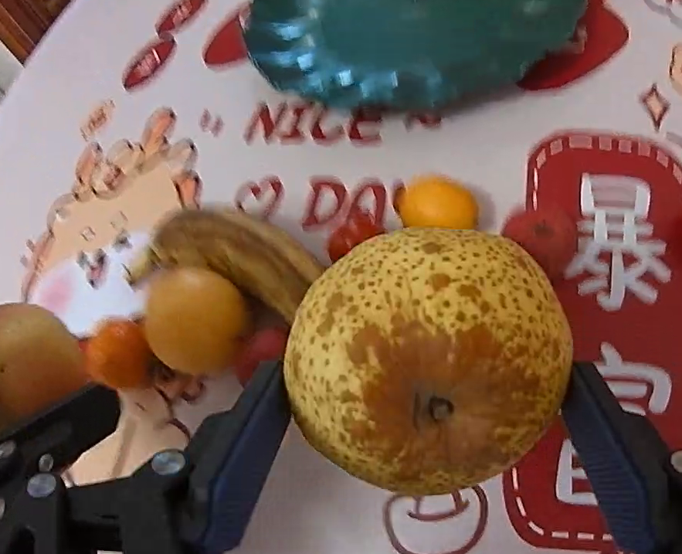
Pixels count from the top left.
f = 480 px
I need to know which of pixel [618, 522] and pixel [383, 206] is farther from the camera. Answer in JSON.
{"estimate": "pixel [383, 206]"}
What's the z-distance of pixel [191, 144] from the camera (mm)? Answer in JSON.
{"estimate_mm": 309}
is pixel [387, 448] closer than 50 millimeters to the camera
Answer in JSON.
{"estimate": false}
